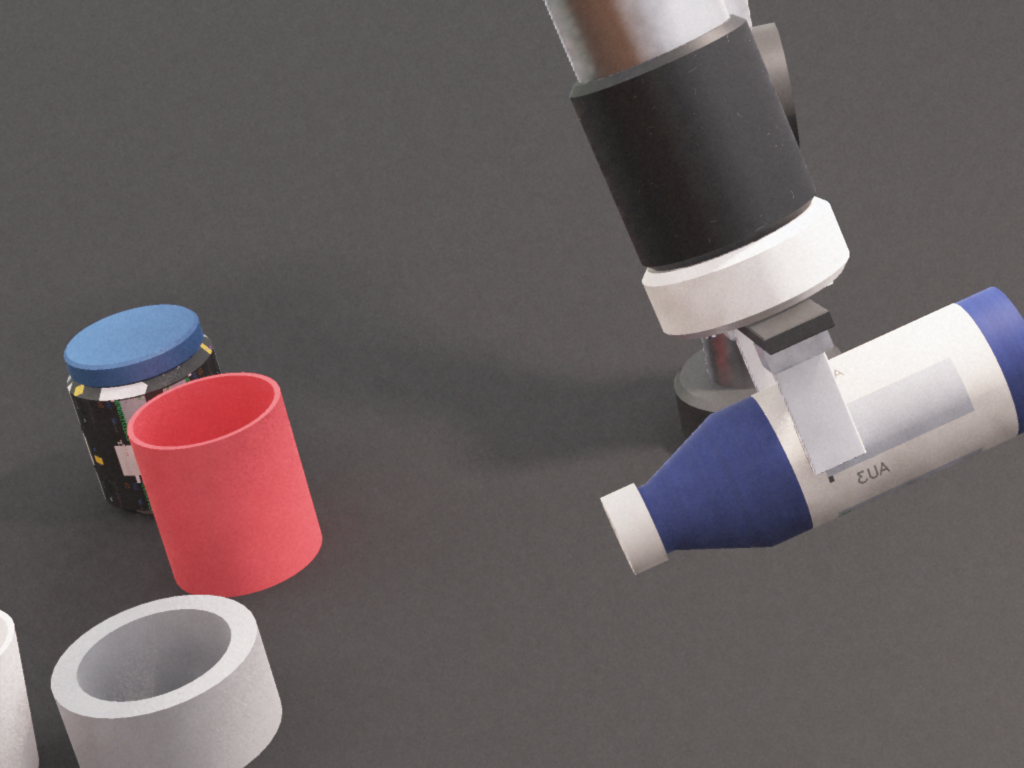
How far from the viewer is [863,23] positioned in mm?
1766

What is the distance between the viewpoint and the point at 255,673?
986mm

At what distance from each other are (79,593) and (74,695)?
19.2cm

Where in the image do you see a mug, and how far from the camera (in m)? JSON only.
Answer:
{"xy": [226, 484], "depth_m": 1.098}

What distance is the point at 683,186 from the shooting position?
2.278ft

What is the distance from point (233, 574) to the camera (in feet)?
3.677

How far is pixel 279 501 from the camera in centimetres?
111.8

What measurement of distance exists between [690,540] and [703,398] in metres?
0.413

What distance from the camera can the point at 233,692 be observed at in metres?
0.971

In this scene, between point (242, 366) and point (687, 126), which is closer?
point (687, 126)

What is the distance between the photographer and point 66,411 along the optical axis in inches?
54.74

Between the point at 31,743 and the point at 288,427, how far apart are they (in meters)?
0.222

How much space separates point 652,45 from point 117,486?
2.062ft

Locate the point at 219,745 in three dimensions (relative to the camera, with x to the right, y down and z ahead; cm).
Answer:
(-13.6, 16.8, 97.1)

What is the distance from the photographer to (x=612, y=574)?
1.068 metres

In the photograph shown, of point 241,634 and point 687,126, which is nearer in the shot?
point 687,126

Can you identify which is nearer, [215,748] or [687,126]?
[687,126]

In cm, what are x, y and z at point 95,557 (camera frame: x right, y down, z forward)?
(-23.9, 10.0, 119.9)
